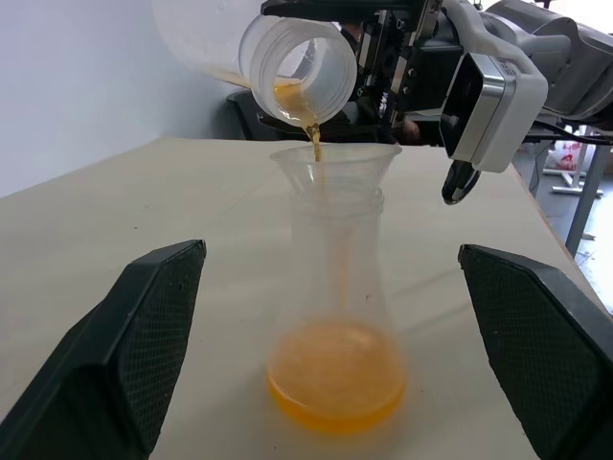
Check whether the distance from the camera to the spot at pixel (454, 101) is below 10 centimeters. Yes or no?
No.
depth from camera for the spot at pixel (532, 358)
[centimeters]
7.0 centimeters, roughly.
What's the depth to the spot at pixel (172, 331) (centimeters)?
About 7.8 centimeters.
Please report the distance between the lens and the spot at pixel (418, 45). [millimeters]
Depth: 181 millimeters.
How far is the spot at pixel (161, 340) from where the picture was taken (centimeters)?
Maybe 7.2 centimeters.
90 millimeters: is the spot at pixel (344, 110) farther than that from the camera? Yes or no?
Yes.
